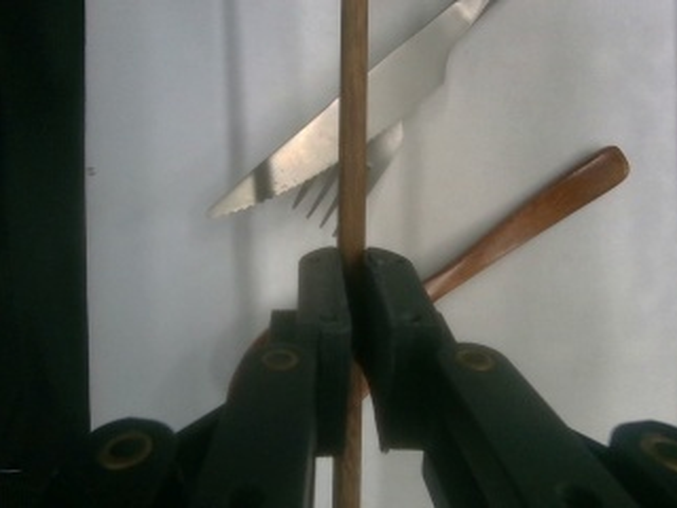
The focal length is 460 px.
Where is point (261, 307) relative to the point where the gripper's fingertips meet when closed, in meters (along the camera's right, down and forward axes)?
(-0.031, 0.013, 0.057)

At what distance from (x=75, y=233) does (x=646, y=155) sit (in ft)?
0.767

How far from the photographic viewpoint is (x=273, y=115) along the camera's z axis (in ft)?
0.558

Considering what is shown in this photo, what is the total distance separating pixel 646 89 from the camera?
20.2cm

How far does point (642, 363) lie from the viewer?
0.203 meters

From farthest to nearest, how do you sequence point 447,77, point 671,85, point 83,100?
point 671,85 → point 447,77 → point 83,100

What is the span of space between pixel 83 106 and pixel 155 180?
36mm

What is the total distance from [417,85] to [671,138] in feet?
0.399

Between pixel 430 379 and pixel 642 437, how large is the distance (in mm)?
26

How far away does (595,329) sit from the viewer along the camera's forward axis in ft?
0.650

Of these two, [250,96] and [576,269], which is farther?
[576,269]

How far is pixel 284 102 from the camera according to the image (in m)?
0.171

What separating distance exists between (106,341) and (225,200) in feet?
0.227

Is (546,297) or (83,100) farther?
(546,297)

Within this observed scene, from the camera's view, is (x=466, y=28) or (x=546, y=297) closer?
(x=466, y=28)

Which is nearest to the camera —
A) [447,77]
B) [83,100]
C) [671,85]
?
[83,100]

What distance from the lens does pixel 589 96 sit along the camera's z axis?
19.7 centimetres

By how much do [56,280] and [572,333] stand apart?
0.218 metres

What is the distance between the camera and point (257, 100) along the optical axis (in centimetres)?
16.9

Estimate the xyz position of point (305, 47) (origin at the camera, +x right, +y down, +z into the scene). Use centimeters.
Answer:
(-1.3, -7.8, 17.3)

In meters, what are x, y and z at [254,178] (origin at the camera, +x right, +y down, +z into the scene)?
(-0.027, -0.024, 0.145)

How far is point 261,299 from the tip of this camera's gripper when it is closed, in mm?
65

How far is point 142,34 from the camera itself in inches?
6.32

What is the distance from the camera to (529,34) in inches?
7.53

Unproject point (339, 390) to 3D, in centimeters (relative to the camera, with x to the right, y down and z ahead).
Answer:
(0.0, 2.0, 6.9)

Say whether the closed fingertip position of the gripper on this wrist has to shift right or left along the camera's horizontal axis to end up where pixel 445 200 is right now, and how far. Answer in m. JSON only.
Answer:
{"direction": "right", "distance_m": 0.040}

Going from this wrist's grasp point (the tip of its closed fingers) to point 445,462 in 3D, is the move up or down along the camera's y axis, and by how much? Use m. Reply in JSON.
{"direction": "down", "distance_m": 0.022}
